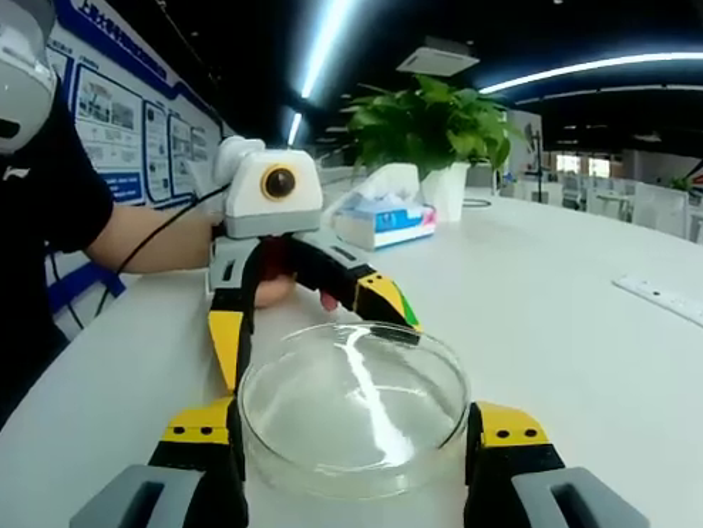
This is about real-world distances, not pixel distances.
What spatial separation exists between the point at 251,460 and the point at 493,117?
23.67 inches

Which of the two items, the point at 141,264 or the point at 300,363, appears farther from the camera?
the point at 141,264

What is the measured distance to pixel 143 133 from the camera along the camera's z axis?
7.276ft

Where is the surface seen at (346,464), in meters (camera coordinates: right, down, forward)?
(-0.003, 0.077, 0.097)

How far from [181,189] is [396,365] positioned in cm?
416.6

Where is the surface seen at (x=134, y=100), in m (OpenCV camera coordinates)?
(-2.016, -1.486, 1.932)

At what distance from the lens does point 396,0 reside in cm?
218.9

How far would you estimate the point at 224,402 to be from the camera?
0.307ft

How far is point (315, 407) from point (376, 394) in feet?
0.09

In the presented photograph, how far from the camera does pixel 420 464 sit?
0.09 m

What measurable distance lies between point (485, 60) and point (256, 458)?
15.796 feet

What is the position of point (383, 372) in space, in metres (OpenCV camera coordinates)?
(0.015, 0.053, 0.140)

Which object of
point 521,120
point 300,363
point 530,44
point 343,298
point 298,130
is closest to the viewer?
point 300,363

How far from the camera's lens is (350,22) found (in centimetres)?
265.2

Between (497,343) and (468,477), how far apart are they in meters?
0.12

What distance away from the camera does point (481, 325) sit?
0.21 meters

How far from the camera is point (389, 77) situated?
14.021ft

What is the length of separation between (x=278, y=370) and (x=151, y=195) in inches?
126.95

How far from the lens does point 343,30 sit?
286.3 cm

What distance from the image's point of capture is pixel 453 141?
464 millimetres

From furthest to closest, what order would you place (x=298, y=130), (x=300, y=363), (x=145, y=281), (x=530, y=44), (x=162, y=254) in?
(x=298, y=130) → (x=530, y=44) → (x=145, y=281) → (x=162, y=254) → (x=300, y=363)

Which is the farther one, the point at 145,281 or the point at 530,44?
the point at 530,44

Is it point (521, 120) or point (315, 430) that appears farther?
point (521, 120)
